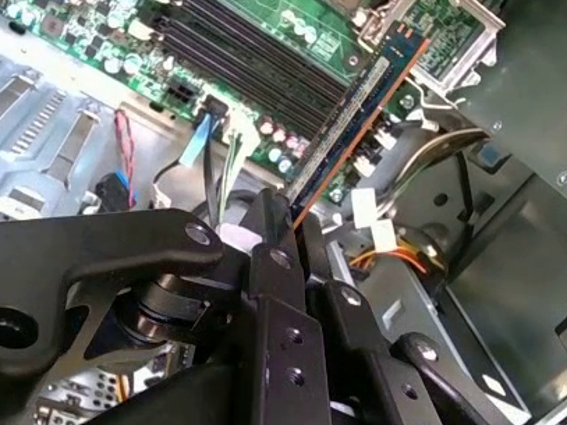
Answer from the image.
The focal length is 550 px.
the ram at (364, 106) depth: 13.8cm
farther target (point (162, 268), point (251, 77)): Point (251, 77)
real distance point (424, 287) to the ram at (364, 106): 22.6cm
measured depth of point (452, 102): 31.5cm
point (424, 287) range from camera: 34.1cm
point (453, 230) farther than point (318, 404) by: 32.4cm
